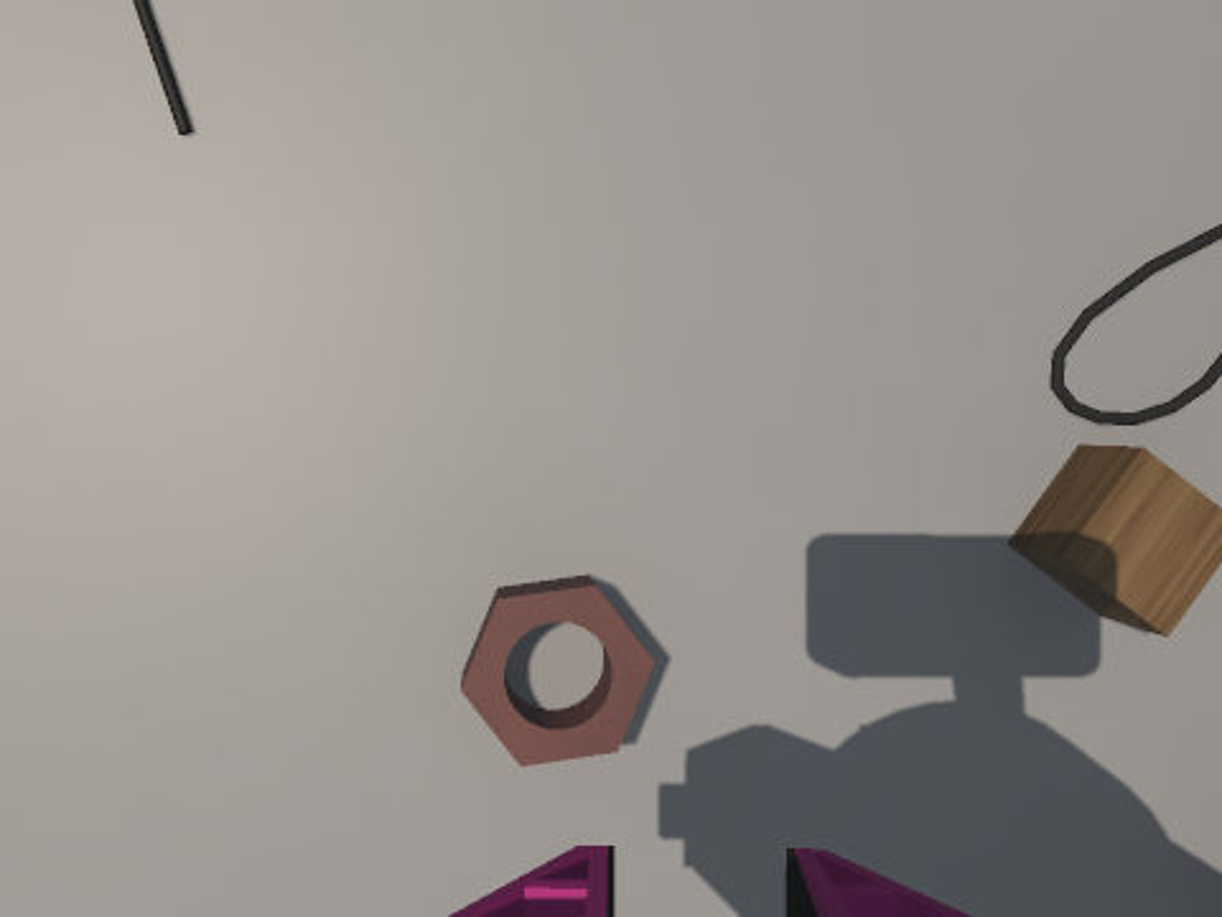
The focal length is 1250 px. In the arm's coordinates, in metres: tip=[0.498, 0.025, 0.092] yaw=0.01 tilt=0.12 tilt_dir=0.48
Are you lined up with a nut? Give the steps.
Nut: at (571, 722)
Where the gripper would land: (587, 646)
Gap right in the image ≈ -0.004 m
Gap up in the image ≈ -0.015 m
Image right, in the arm's axes = (cos(yaw), sin(yaw)) = (cos(0.01), sin(0.01)) = (1.000, 0.010)
Image up, in the arm's axes = (-sin(yaw), cos(yaw)) = (-0.010, 1.000)
Move = gap right × image right + gap up × image up = -0.004 × (1.000, 0.010) + (-0.015) × (-0.010, 1.000) = (-0.004, -0.015) m
Target = tip + move = (0.498, 0.025) + (-0.004, -0.015) = (0.494, 0.010) m
Distance to move = √((-0.004)² + (-0.015)²) = 0.016 m
Lined up (within 0.02 m)? 0.016 < 0.02, so yes
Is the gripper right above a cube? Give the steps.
Cube: at (1126, 536)
Where the gripper would land: (587, 646)
Gap right in the image ≈ 0.119 m
Gap up in the image ≈ 0.030 m
Image right, in the arm's axes = (cos(yaw), sin(yaw)) = (cos(0.01), sin(0.01)) = (1.000, 0.010)
Image up, in the arm's axes = (-sin(yaw), cos(yaw)) = (-0.010, 1.000)
Move = gap right × image right + gap up × image up = 0.119 × (1.000, 0.010) + 0.030 × (-0.010, 1.000) = (0.119, 0.031) m
Target = tip + move = (0.498, 0.025) + (0.119, 0.031) = (0.617, 0.056) m
Distance to move = √(0.119² + 0.031²) = 0.123 m
Lined up (within 0.02 m)? 0.123 ≥ 0.02, so no
